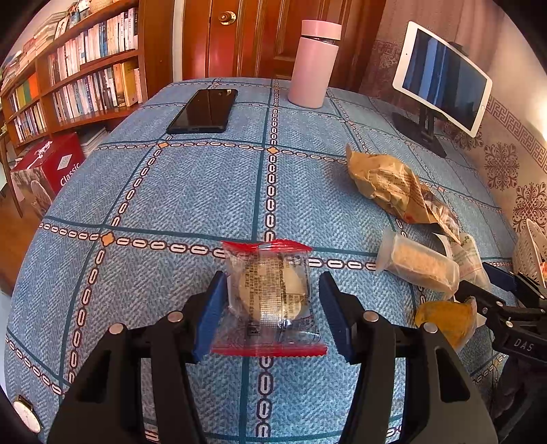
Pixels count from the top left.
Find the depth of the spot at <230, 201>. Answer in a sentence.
Along the camera's viewing axis, the spot at <230, 201> is 16.4 centimeters out.
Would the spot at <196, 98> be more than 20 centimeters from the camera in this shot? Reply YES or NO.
YES
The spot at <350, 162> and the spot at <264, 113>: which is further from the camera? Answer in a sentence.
Of the spot at <350, 162> and the spot at <264, 113>, the one farther from the camera is the spot at <264, 113>.
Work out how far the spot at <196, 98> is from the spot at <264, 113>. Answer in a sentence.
The Euclidean distance from the spot at <196, 98> to the spot at <264, 113> measures 12.3 centimeters.
